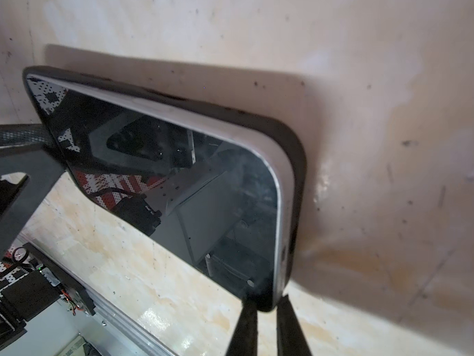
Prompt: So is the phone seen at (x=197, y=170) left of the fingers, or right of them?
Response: left

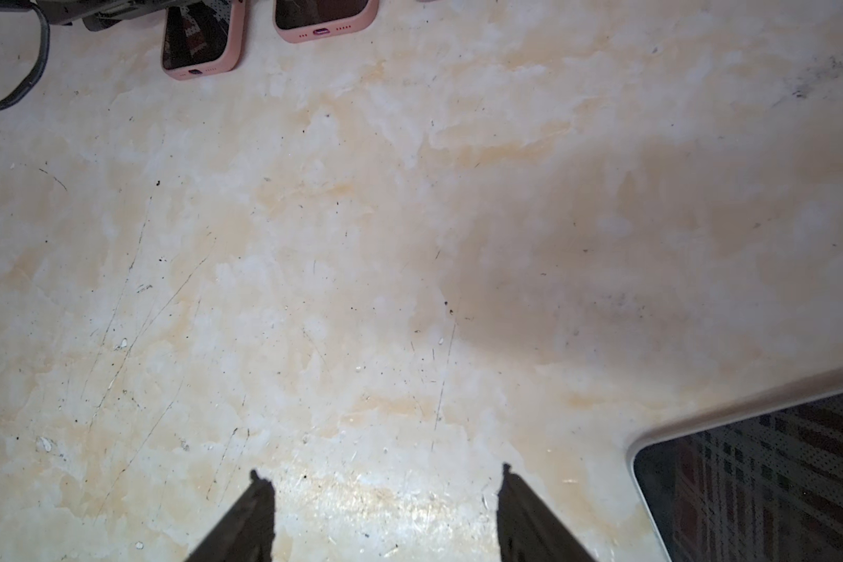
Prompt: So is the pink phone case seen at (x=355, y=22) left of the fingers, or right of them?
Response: left

